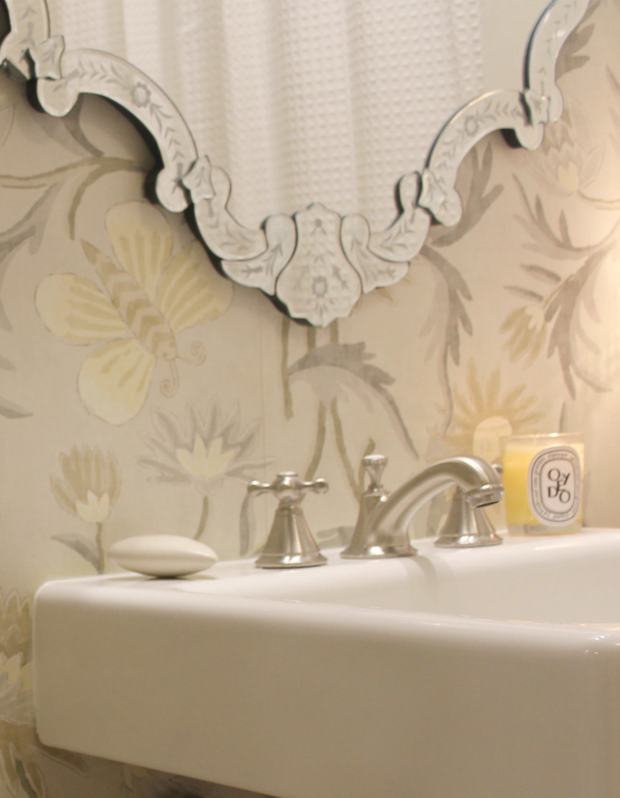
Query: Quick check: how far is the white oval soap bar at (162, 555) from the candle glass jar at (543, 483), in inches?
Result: Just about 18 inches.
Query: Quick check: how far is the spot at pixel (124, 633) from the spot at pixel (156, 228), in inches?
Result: Just about 15 inches.
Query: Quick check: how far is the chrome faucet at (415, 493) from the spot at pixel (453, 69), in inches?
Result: Just about 18 inches.
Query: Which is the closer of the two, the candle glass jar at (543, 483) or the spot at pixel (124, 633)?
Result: That would be the spot at pixel (124, 633).
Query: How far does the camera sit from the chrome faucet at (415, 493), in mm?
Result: Estimated at 1280 millimeters.
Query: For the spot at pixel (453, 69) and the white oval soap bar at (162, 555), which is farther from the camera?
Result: The more distant is the spot at pixel (453, 69).
